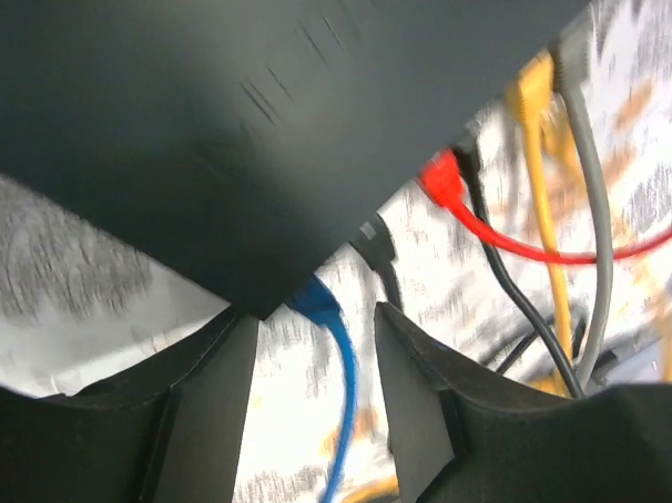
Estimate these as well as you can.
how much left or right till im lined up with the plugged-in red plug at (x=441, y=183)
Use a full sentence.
The lateral offset of the plugged-in red plug at (x=441, y=183) from the gripper fingertips is 4.7 centimetres right.
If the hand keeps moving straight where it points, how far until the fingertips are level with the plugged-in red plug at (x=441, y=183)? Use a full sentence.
Along the tool axis, the plugged-in red plug at (x=441, y=183) sits beyond the tool tip by 4.3 centimetres.
